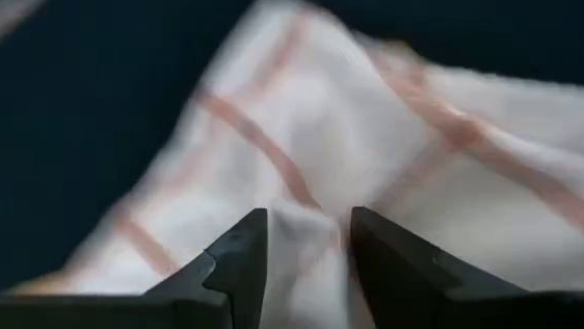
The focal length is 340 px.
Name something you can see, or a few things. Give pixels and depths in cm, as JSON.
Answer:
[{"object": "towel", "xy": [304, 226], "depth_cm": 10.5}]

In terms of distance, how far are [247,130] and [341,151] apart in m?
0.04

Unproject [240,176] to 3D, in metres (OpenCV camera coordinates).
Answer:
(-0.018, 0.004, 0.120)

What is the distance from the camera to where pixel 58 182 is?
0.410 feet

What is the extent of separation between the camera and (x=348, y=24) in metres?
0.14

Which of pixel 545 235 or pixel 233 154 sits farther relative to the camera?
pixel 233 154

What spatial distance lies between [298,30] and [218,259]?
0.341 feet

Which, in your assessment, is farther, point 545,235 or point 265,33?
point 265,33

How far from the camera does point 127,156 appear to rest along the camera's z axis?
13.7 centimetres

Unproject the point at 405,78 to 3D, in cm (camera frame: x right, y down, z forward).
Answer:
(4.1, -3.1, 12.3)

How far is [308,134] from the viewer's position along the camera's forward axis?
0.12m

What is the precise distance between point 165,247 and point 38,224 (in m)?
0.05

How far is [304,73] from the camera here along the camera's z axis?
0.428 ft

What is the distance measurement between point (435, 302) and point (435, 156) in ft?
0.18

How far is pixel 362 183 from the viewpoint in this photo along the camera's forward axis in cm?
11.0

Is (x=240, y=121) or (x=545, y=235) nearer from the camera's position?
(x=545, y=235)

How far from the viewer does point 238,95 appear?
13.3 cm

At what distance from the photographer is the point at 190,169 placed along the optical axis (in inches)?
4.90
